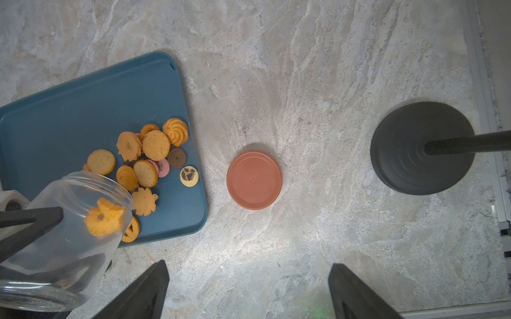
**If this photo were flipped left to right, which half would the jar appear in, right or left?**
Right.

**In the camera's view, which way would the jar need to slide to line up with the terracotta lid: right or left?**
Right.

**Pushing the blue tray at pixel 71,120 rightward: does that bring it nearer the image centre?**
Yes.

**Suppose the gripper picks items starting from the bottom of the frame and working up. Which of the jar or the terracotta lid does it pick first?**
The jar.

